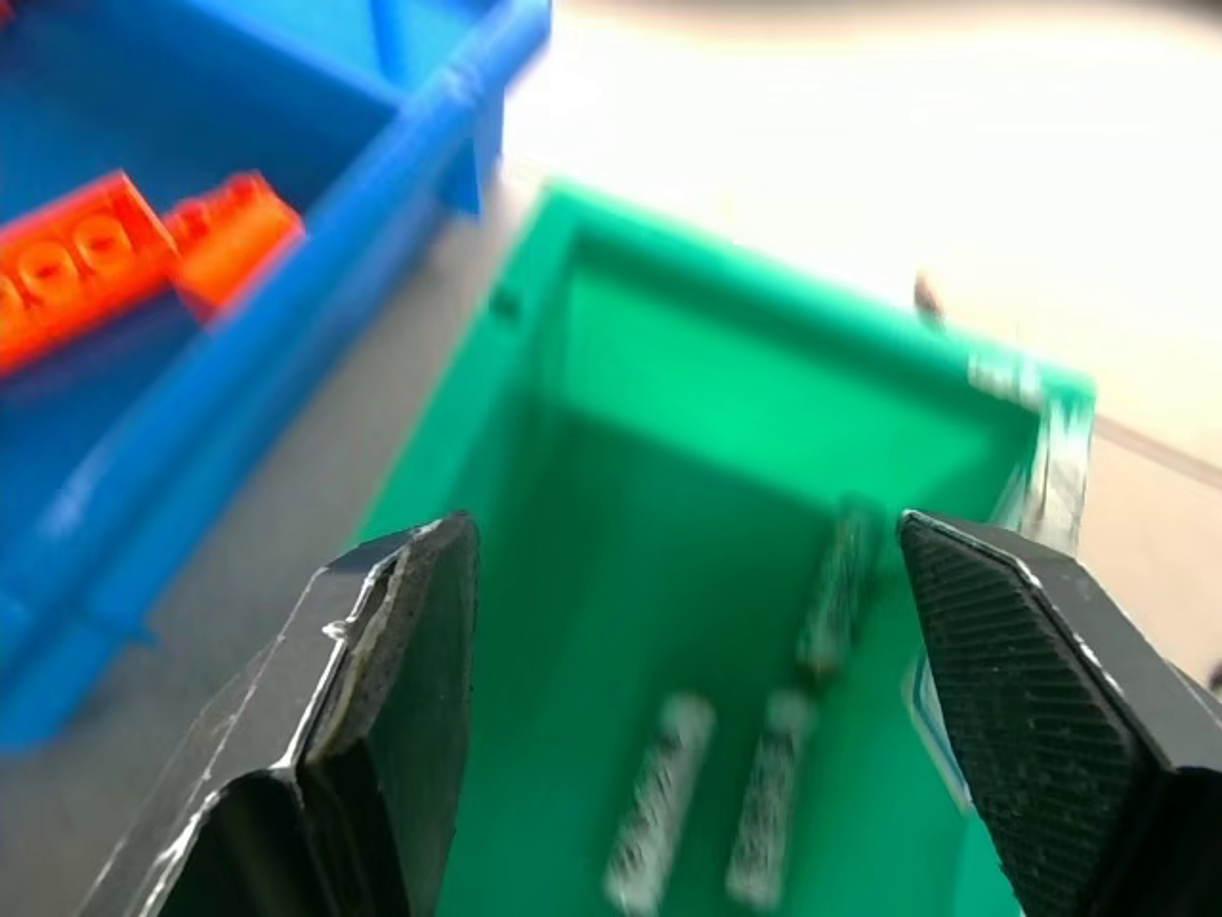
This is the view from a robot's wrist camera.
Prompt: To pick up the silver battery at pixel (833, 610), how wide is it across (inches)? Just the number.
Response: 0.5

Prompt: What distance separates the silver battery at pixel (833, 610) from the camera (inches)? Just the number.
Response: 7.8

Prompt: The length of the silver battery at pixel (833, 610) is what (inches)? Just the number.
Response: 2.0

